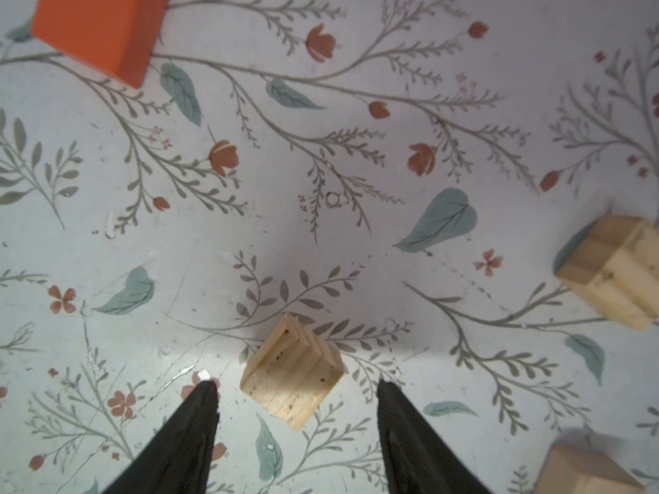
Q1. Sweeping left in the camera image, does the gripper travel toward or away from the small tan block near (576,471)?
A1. Away from

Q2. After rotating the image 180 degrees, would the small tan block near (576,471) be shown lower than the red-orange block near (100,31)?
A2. No

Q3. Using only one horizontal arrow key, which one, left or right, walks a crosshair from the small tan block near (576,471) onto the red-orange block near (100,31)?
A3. Left

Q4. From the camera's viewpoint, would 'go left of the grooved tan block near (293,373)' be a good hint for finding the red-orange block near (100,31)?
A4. Yes

